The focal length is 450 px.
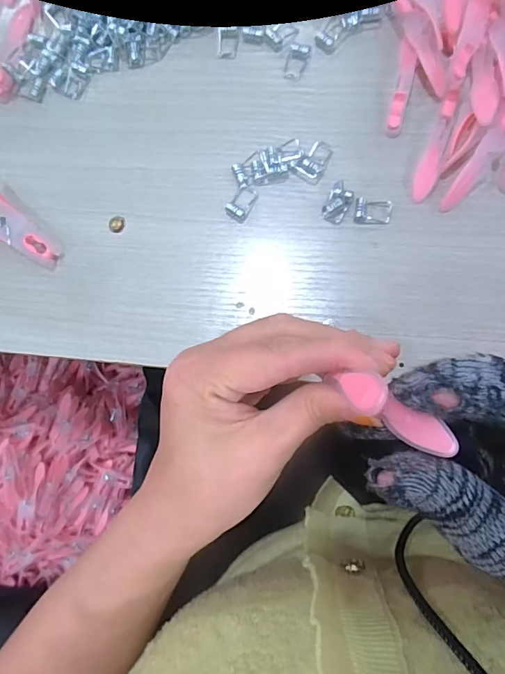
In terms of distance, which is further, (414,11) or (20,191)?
(20,191)

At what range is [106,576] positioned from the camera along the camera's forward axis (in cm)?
22.3

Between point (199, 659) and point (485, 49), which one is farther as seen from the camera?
point (485, 49)

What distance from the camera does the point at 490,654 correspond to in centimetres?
18.3

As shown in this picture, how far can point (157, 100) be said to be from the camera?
12.73 inches

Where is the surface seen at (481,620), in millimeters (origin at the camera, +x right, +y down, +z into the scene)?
(102, 126, 199)

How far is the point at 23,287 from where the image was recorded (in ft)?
1.020

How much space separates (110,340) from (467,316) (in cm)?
23.1

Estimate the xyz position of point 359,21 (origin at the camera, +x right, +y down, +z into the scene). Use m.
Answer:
(0.073, -0.216, 0.308)

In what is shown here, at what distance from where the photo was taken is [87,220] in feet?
1.029

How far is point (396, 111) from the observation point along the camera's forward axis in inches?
11.51

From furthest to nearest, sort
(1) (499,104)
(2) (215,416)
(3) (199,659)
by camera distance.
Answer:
1. (1) (499,104)
2. (3) (199,659)
3. (2) (215,416)

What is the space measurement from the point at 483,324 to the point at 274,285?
5.17 inches

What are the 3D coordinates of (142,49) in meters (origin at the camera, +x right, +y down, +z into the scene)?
(-0.080, -0.208, 0.325)

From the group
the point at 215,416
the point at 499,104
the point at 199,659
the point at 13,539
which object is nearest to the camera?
the point at 215,416

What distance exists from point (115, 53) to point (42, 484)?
569 mm

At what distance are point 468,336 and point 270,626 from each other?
0.194 metres

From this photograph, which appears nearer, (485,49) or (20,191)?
(485,49)

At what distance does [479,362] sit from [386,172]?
7.20 inches

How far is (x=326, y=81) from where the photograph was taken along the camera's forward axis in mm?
310

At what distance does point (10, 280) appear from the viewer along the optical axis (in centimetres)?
31.2

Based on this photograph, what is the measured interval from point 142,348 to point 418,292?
0.183m

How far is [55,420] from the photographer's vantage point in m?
0.678
